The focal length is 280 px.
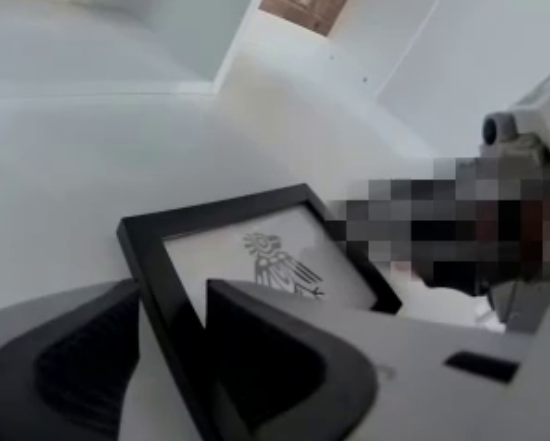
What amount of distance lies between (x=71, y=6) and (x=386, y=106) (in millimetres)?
856

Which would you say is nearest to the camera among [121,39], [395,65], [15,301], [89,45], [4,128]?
[15,301]

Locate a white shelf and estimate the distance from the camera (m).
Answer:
[69,47], 0.170 m

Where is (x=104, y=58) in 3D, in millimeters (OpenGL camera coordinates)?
(-147, 144, -189)

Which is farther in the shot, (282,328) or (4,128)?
(4,128)

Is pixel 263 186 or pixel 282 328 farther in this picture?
pixel 263 186

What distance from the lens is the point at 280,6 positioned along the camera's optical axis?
67.0 cm

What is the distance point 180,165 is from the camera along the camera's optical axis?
183 millimetres

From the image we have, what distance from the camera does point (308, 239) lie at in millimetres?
189

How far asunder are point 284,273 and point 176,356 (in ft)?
0.237

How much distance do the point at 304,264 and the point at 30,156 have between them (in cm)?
17.4

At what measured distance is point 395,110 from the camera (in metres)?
0.823

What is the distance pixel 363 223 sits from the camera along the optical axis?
0.190m

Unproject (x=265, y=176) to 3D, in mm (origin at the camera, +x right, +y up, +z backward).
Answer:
(-7, 35, -233)

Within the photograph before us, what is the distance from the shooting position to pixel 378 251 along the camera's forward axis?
187mm

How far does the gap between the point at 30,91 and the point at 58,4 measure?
22.1 cm

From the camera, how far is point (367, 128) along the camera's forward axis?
1.728ft

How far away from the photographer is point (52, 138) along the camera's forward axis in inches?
5.06
